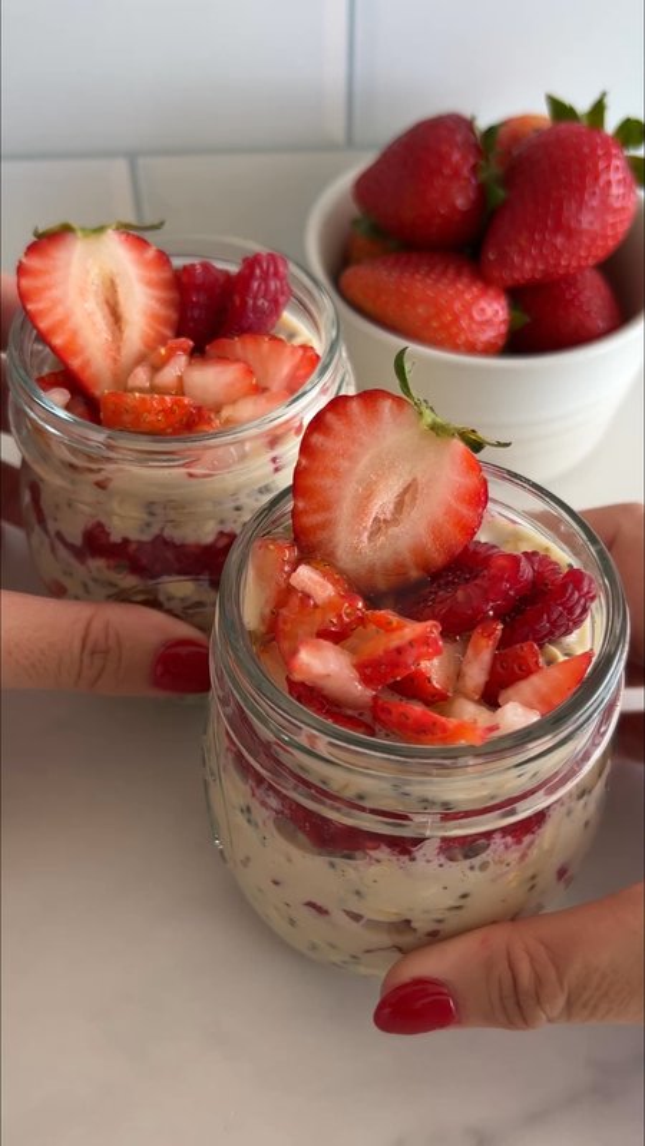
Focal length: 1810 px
**How wide does the hand have to open to take the strawberry slice seen at (x=384, y=487)? (in cm)**
4.0cm.

**Sanity check: how long is the raspberry seen at (x=472, y=589) really? (in cm)**
2.7cm.

**Can you tell whether the glass jar seen at (x=403, y=801) is broader than 7cm?**
Yes.

**Would the jar rim seen at (x=400, y=751) make it through a 4.4cm-wide passage?**
No.

**From where the camera stands, is the whole strawberry seen at (x=430, y=300) or the raspberry seen at (x=472, y=589) closer?**
The raspberry.

